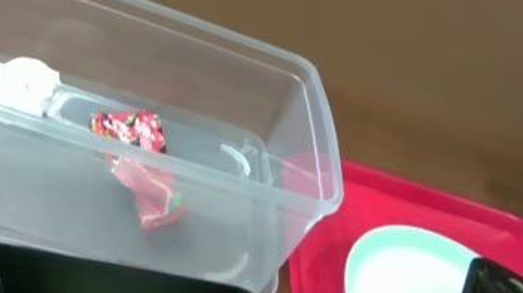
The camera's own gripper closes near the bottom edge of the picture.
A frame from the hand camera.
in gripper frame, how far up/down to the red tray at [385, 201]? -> Down by 0.205 meters
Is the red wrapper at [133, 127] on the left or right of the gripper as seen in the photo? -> Left
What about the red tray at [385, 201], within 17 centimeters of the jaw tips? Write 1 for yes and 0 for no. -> 0
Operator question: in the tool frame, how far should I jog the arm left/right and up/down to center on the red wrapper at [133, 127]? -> Left by 0.081 meters, down by 0.114 meters
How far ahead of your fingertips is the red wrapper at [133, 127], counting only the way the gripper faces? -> Around 0.283 meters
